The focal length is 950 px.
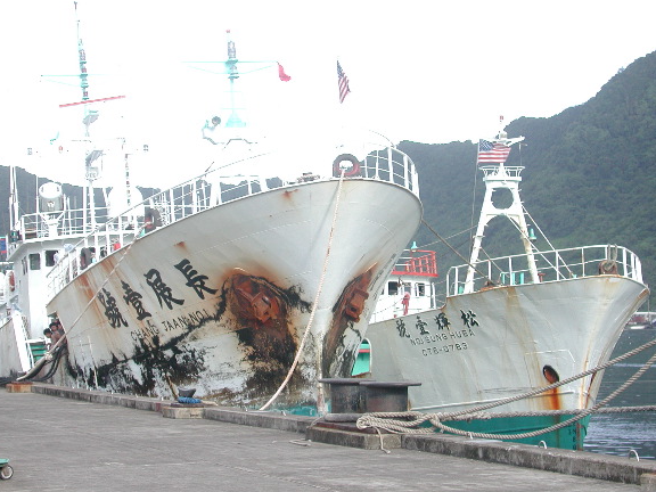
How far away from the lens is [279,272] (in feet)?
52.7

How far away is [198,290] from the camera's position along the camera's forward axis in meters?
16.5

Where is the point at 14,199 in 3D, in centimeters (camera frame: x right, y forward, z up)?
(-986, 2985, 145)

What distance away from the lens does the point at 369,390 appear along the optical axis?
9.80 m

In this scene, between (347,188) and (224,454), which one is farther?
(347,188)

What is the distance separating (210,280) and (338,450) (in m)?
7.56

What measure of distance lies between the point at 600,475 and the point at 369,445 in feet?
8.44

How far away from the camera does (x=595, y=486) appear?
700cm

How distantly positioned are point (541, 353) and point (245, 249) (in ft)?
21.4

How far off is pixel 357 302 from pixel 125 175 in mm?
10169

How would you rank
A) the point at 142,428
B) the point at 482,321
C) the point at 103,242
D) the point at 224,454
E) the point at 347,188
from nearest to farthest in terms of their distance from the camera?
1. the point at 224,454
2. the point at 142,428
3. the point at 347,188
4. the point at 482,321
5. the point at 103,242

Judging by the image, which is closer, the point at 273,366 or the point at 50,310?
the point at 273,366

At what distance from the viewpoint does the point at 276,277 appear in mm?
16098

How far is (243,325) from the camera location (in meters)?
16.4

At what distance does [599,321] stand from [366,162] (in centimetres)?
549

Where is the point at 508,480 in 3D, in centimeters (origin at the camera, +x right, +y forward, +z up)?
(139, 738, -181)

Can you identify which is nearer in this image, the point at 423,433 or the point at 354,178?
the point at 423,433

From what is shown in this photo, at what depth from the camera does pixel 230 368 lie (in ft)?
54.7

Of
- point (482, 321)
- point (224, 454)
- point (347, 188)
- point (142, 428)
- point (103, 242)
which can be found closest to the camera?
point (224, 454)

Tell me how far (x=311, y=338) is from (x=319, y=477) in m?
8.58

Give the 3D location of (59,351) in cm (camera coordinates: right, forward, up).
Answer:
(-614, 2177, -241)

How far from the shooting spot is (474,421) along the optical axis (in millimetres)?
20057

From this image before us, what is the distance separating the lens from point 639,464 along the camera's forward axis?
706cm
